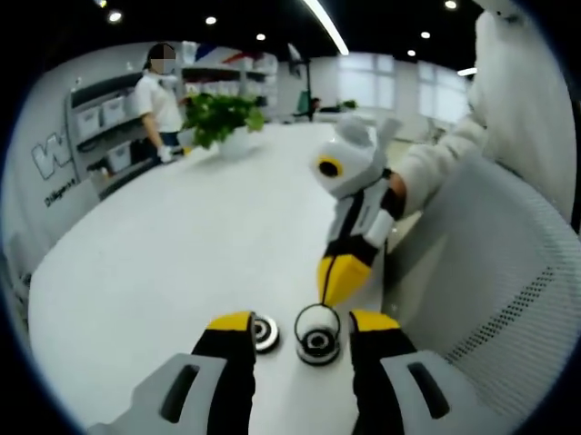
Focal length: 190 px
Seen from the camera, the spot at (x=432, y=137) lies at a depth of 338.4 cm.
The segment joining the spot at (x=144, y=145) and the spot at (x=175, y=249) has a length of 211.3 cm.
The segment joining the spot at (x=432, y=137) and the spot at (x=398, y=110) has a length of 107.4 cm.
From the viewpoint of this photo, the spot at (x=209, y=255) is 29.6 cm away.
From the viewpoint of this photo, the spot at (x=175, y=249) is 31.2 cm away.
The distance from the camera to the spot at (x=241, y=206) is 42.2 cm.
